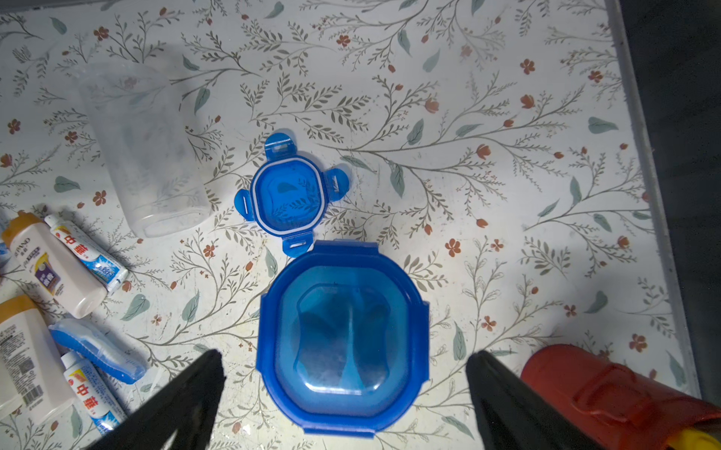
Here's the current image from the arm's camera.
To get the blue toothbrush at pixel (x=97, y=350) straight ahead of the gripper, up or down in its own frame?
Down

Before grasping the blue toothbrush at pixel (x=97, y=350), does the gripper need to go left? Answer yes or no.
Yes

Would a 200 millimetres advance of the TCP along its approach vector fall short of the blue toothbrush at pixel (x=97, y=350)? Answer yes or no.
No

